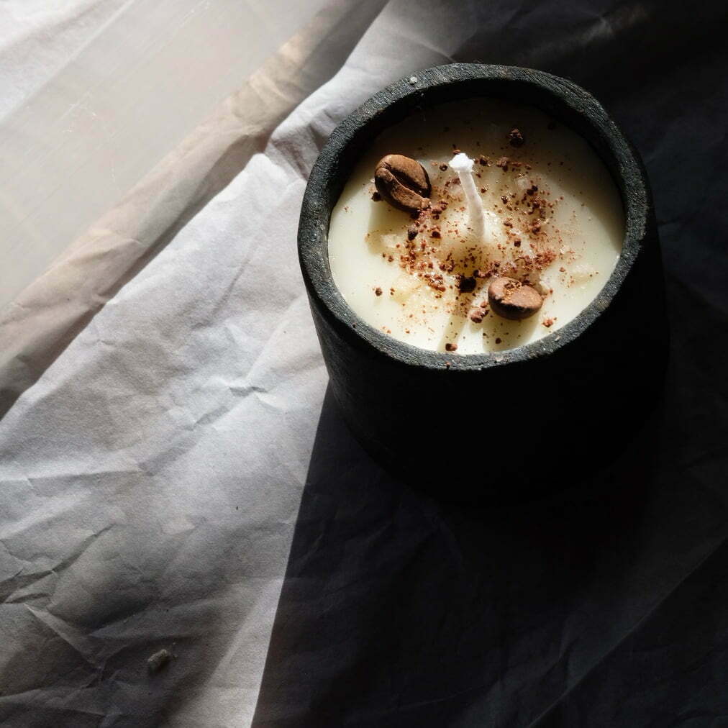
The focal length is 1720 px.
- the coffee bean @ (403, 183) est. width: 9 mm.
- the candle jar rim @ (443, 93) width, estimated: 60 mm.
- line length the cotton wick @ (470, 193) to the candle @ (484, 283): 16 mm.
